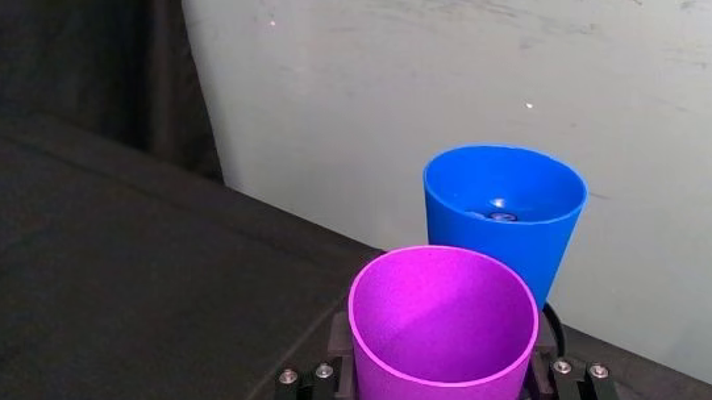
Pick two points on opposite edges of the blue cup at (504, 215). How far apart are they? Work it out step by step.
Physical size ≈ 5.9 cm
Endpoints: (424, 183), (567, 240)
Apparent size = √((567 − 424)² + (240 − 183)²) = 154 px
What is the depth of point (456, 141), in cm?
67.5
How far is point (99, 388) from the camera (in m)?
0.314
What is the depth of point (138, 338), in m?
0.347
